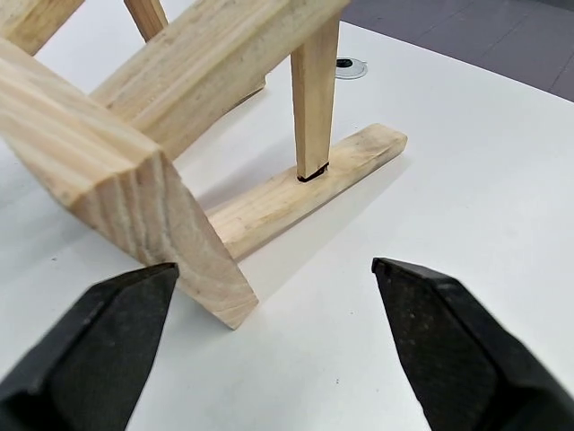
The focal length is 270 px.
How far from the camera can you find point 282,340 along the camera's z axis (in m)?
0.177

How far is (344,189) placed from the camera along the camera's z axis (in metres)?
0.252

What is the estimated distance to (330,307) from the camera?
7.41 inches

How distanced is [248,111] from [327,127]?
158mm

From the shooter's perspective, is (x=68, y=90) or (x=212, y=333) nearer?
(x=68, y=90)

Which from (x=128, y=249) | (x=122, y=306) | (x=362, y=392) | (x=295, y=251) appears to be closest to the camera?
(x=122, y=306)

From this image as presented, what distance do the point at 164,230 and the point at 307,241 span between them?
0.141 meters

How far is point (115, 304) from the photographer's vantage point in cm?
6.5

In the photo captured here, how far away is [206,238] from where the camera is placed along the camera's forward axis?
0.360 feet

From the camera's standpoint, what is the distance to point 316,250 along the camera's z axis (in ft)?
0.714

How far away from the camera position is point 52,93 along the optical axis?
3.31 inches

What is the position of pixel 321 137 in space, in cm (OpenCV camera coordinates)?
(2.9, -7.6, 21.1)

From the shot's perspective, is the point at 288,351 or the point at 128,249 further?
the point at 288,351

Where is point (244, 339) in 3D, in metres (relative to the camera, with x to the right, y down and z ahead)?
(-0.026, 0.068, 0.178)

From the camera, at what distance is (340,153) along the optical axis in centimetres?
25.2

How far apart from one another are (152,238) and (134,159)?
1.11 inches

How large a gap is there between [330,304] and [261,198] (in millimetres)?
97

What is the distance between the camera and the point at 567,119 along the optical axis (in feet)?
0.974

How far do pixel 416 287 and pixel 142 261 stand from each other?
0.088 meters

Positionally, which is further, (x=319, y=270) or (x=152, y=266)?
(x=319, y=270)

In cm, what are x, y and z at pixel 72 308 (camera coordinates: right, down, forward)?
(-4.8, 1.7, 6.2)

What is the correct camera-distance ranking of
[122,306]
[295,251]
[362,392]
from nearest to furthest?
1. [122,306]
2. [362,392]
3. [295,251]
